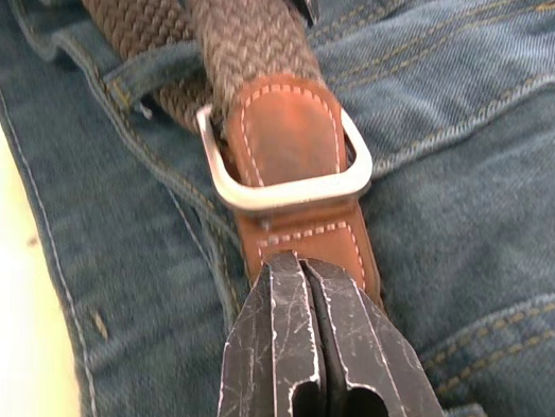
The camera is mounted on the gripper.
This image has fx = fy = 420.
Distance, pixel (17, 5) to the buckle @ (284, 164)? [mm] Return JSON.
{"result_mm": 122}
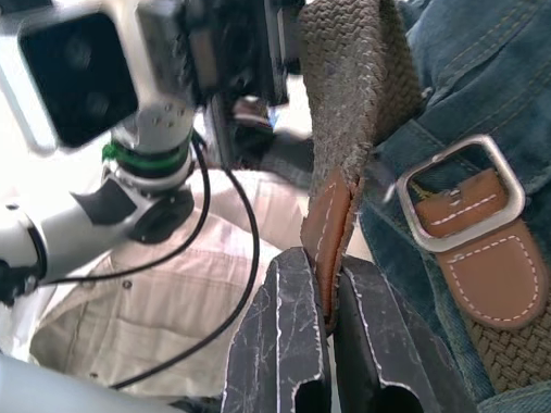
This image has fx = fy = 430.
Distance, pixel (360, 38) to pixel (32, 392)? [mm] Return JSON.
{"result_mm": 208}
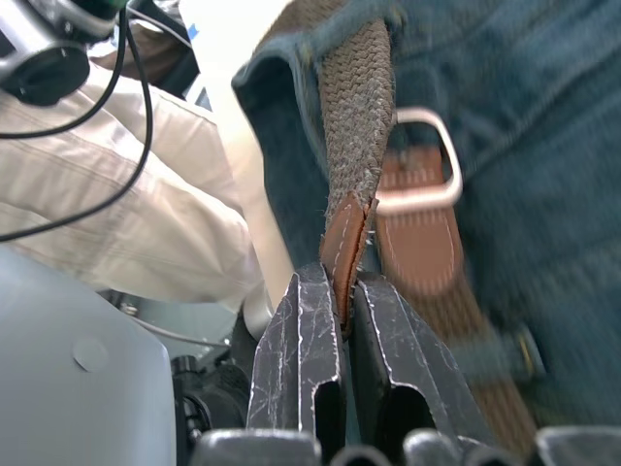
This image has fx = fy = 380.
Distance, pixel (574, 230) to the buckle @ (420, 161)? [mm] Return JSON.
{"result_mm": 57}
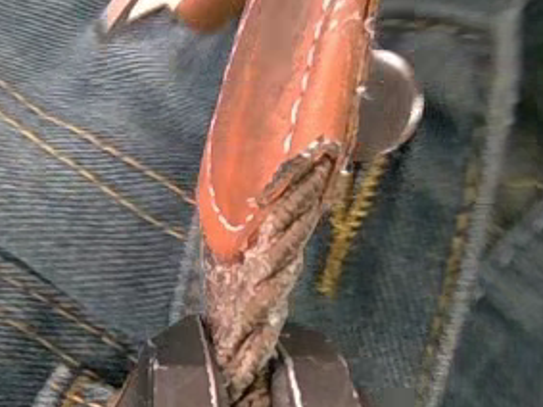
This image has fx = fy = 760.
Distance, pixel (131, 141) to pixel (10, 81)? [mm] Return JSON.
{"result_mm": 24}
